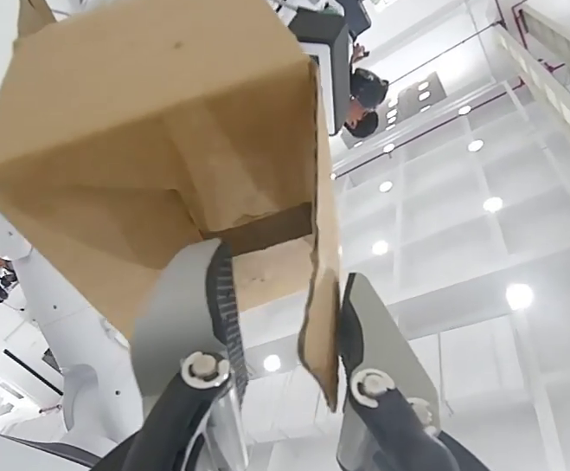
Q: Has the round ceiling lamps at pixel column 517, row 293 got more than 300 centimeters of space between it and the camera? Reply YES or NO.
A: YES.
Q: I want to know how far the carton at pixel column 137, row 112 is from the camera. Round it.
A: Around 9 centimeters.
Q: Please tell me the depth of the surface at column 180, row 321 as seen from the camera. Round it.
A: Around 10 centimeters.
Q: Guess how far the surface at column 80, row 396 is from the lens. Round it.
A: Around 51 centimeters.
Q: The surface at column 386, row 436 is how far from the camera? Round it.
A: Around 7 centimeters.
Q: Tell me which of the surface at column 148, row 12 and the surface at column 258, row 115 sits nearer to the lens.
A: The surface at column 258, row 115.
Q: Which is more close to camera, the surface at column 527, row 425 or the surface at column 144, row 105?
A: The surface at column 144, row 105.
